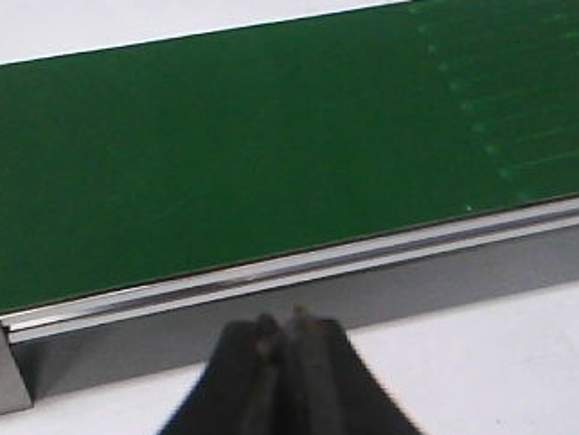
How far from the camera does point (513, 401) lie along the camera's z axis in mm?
402

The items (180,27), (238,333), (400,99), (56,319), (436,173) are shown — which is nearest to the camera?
(238,333)

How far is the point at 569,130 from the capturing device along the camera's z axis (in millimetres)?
411

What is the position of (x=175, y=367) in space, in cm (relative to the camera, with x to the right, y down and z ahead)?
(-5.3, 6.9, 41.2)

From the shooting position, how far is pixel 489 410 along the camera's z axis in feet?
1.312

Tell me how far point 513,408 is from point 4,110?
0.892ft

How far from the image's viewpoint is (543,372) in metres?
0.411

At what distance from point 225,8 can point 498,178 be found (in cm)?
25.8

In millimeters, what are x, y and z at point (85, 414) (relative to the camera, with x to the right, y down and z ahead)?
(-91, 87, 396)

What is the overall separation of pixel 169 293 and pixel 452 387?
139 mm

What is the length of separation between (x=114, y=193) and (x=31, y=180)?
38 mm

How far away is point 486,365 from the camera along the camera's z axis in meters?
0.414

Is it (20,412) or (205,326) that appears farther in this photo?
(205,326)

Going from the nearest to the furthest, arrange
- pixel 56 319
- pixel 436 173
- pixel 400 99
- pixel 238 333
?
pixel 238 333 → pixel 56 319 → pixel 436 173 → pixel 400 99

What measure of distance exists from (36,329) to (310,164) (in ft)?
0.448

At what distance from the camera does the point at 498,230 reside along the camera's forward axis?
1.273ft

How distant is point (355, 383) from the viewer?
10.0cm

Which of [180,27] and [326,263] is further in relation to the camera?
[180,27]

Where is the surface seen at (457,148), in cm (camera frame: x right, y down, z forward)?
(7.7, -3.2, 40.4)

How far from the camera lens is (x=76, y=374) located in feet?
1.340

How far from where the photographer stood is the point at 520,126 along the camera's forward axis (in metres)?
0.413

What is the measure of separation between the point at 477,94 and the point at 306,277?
129 mm

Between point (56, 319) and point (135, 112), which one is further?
point (135, 112)
